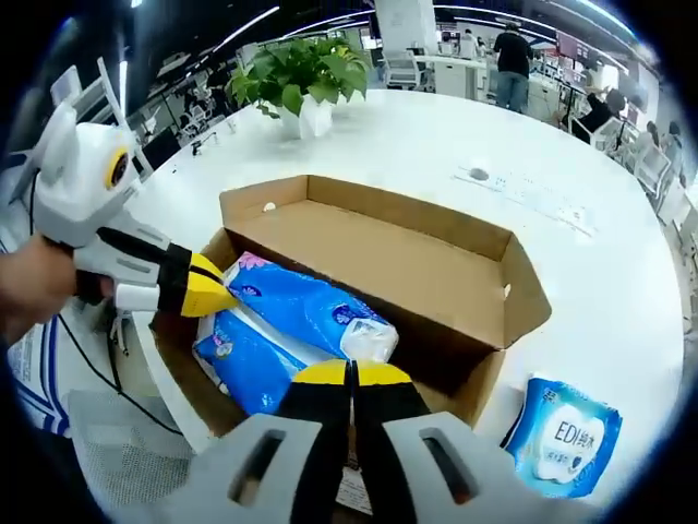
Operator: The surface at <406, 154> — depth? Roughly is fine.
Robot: roughly 43 cm
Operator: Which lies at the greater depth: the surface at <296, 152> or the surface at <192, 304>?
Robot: the surface at <296, 152>
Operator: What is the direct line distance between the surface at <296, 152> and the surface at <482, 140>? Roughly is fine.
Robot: roughly 47 cm
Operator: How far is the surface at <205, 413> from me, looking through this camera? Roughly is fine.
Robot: roughly 13 cm
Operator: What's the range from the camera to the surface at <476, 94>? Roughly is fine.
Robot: roughly 216 cm
